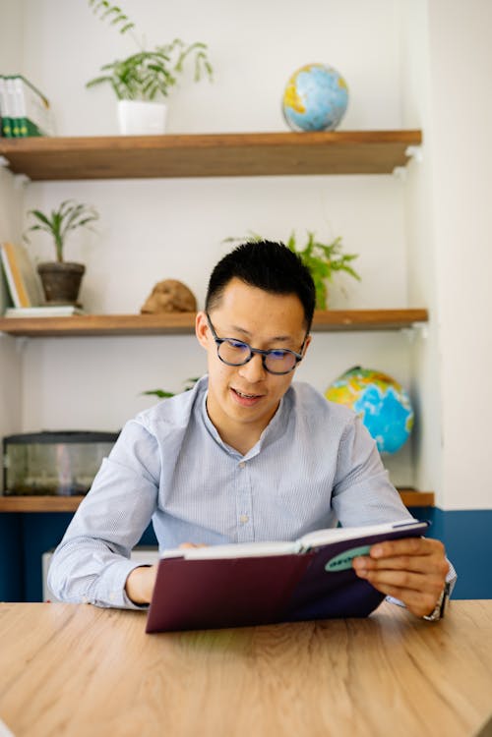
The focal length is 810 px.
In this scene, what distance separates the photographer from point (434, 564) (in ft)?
3.92

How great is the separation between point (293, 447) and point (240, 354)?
0.26m

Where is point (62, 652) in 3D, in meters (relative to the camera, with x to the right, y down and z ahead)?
(-0.24, 0.37, 1.05)

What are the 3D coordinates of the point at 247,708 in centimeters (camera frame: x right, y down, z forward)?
(0, 37, 86)

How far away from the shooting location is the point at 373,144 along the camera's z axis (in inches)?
109

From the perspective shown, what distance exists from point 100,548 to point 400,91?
2.34 metres

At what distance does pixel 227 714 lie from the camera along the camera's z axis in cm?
85

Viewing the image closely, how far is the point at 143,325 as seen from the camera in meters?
2.74

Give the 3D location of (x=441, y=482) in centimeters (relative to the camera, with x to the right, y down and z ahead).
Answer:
(63, 37, 262)

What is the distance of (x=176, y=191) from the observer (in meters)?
3.12

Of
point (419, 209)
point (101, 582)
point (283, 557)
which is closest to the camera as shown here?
point (283, 557)

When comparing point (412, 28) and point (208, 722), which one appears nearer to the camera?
point (208, 722)

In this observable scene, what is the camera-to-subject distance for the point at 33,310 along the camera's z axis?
2828 millimetres

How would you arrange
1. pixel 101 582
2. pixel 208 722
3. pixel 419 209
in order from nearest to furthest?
pixel 208 722 → pixel 101 582 → pixel 419 209

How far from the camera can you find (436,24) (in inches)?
105

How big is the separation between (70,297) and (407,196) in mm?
1312

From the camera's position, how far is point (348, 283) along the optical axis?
3086 mm

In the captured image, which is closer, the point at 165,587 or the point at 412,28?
the point at 165,587

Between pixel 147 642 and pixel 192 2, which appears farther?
pixel 192 2

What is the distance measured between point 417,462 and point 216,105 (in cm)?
156

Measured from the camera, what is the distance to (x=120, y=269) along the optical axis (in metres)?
3.11

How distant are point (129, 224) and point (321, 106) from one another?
0.86 m

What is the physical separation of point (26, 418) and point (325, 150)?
1504mm
